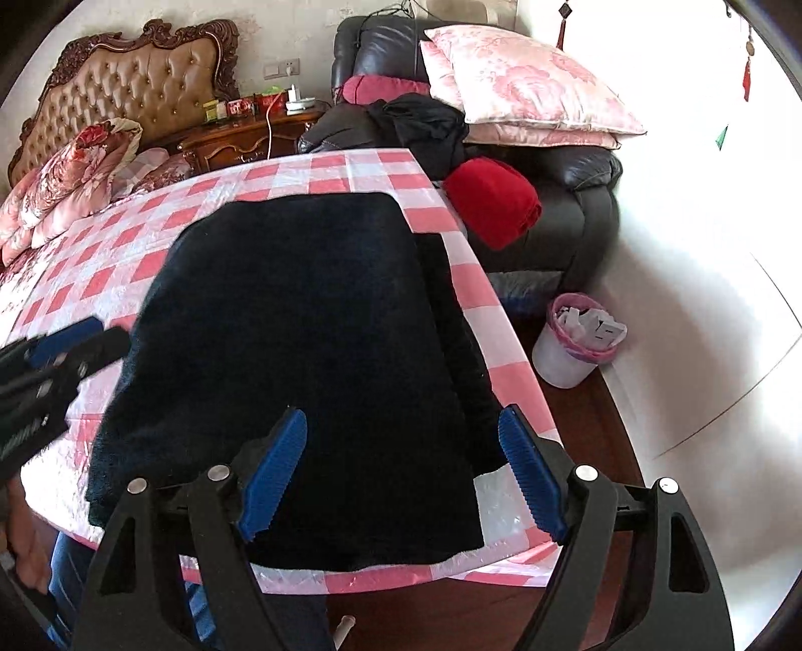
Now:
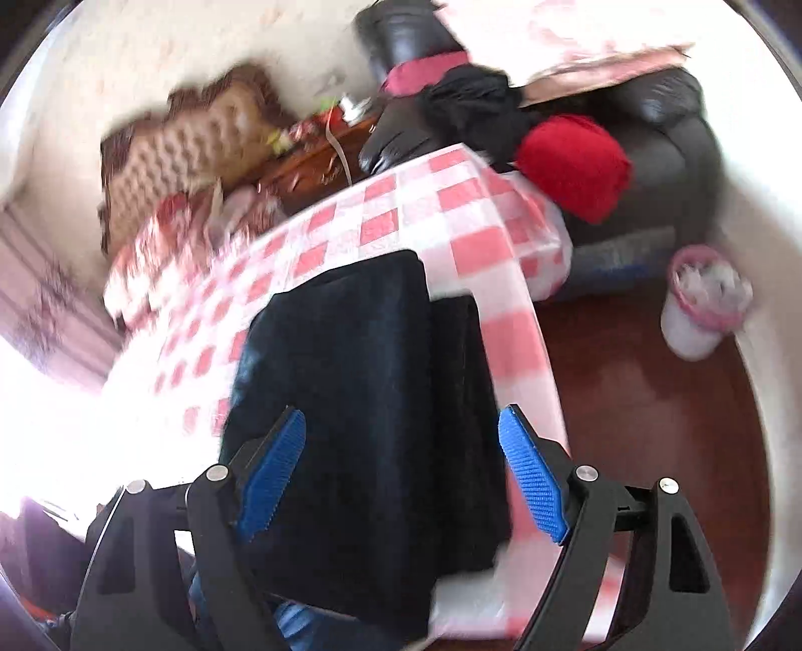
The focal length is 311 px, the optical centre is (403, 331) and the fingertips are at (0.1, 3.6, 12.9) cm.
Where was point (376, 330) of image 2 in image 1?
[359, 241]
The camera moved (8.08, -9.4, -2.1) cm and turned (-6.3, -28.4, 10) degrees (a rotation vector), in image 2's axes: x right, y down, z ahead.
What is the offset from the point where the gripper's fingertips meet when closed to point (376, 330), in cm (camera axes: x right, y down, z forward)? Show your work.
Same point in image 1: (359, 241)
Lens distortion: small
Without the rotation = (359, 241) rotated by (6.3, 28.4, -10) degrees = (499, 193)
Parallax in y = 193 - 330 = -137 px
Pixels from centre = 193 - 331 = -138 px
Depth = (focal length * move down - pixels from centre * move ahead) / parallax = (311 * (-9.4) - (-138) * (-2.1)) / (-137) = (-2923.4 - 289.8) / (-137) = -3213.2 / (-137) = 23.5 cm
Right of the camera = (x - centre x) * depth / focal length = (376 - 403) * 23.5 / 311 = -2.0 cm
Down from the camera = (y - centre y) * depth / focal length = (330 - 331) * 23.5 / 311 = -0.1 cm
Offset = (right, down, depth) - fingertips = (-2.0, -0.1, 23.5) - (0.1, 3.6, 12.9) = (-2.1, -3.7, 10.6) cm
Would the fingertips close on that exact spot? no
